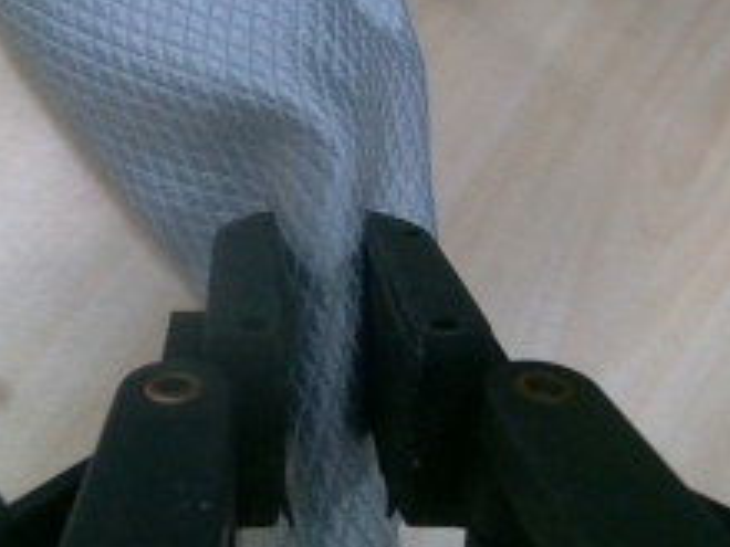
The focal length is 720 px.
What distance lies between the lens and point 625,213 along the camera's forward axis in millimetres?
155

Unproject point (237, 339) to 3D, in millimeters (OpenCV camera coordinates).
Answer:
(-13, 7, 73)

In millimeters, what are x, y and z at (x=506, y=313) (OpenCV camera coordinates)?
(26, 7, 142)

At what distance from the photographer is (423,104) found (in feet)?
0.356

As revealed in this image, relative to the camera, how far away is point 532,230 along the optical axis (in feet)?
0.481

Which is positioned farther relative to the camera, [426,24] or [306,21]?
[426,24]

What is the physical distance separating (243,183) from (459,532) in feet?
0.245

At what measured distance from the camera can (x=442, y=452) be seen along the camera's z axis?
79 millimetres

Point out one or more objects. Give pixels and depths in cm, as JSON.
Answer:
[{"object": "grey cloth", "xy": [207, 48], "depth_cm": 8.8}]

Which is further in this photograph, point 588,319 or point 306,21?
point 588,319

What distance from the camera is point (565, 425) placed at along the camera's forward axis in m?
0.068

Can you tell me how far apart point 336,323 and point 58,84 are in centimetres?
5.0

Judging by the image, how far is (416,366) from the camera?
0.247ft

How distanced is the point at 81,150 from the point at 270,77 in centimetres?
4.6

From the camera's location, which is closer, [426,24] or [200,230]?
[200,230]

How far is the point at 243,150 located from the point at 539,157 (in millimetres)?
77

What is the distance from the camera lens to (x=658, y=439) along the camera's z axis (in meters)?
0.150

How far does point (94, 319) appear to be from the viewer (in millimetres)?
113
